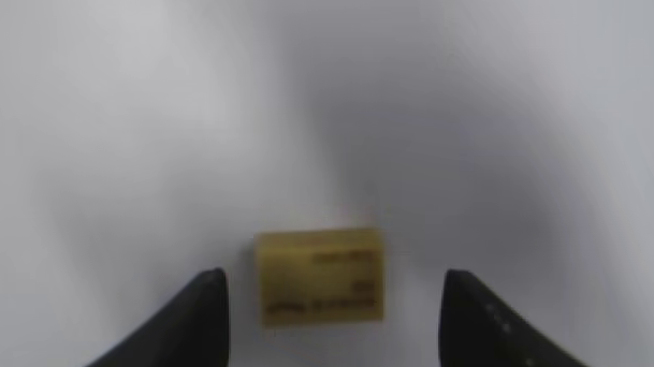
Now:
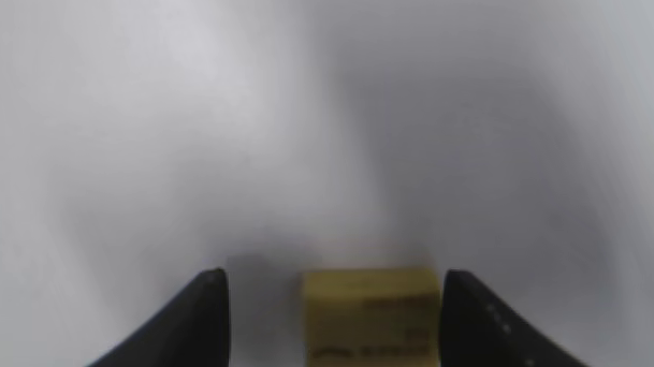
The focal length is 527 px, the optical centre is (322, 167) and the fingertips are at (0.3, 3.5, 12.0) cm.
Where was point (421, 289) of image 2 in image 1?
[366, 247]
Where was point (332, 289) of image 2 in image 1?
[284, 248]
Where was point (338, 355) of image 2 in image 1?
[292, 310]
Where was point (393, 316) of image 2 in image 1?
[341, 271]
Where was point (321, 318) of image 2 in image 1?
[275, 277]
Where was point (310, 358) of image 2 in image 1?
[266, 314]
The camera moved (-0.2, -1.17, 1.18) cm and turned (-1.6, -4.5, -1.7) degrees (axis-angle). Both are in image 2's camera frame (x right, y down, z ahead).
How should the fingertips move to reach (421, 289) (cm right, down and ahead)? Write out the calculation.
In image 1: (366, 247)
Lens distortion: small
With the camera's turn undone = (366, 247) rotated by (1.6, 4.5, 1.7) degrees = (406, 235)
Parallax in y = 235 - 289 = -54 px
Pixels from centre = 235 - 167 = 68 px
Depth = (focal length * move down - pixels from centre * move ahead) / parallax = (527 * (-1.17) - 68 * 1.18) / (-54) = (-616.59 - 80.24) / (-54) = -696.83 / (-54) = 12.9 cm
Right of the camera = (x - centre x) * depth / focal length = (421 - 322) * 12.9 / 527 = 2.4 cm
Down from the camera = (y - centre y) * depth / focal length = (289 - 167) * 12.9 / 527 = 3.0 cm
Offset = (right, down, depth) - fingertips = (2.4, 3.0, 12.9) - (0.3, 3.5, 12.0) = (2.1, -0.5, 0.9) cm
Between the fingers? maybe
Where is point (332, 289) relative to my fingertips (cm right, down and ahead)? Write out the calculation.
In image 1: (284, 248)
Lens distortion: small
With the camera's turn undone = (284, 248) rotated by (1.6, 4.5, 1.7) degrees = (323, 232)
Parallax in y = 232 - 289 = -57 px
Pixels from centre = 232 - 167 = 65 px
Depth = (focal length * move down - pixels from centre * move ahead) / parallax = (527 * (-1.17) - 65 * 1.18) / (-57) = (-616.59 - 76.7) / (-57) = -693.29 / (-57) = 12.2 cm
Right of the camera = (x - centre x) * depth / focal length = (332 - 322) * 12.2 / 527 = 0.2 cm
Down from the camera = (y - centre y) * depth / focal length = (289 - 167) * 12.2 / 527 = 2.8 cm
Offset = (right, down, depth) - fingertips = (0.2, 2.8, 12.2) - (0.3, 3.5, 12.0) = (-0.1, -0.7, 0.2) cm
Between the fingers? yes
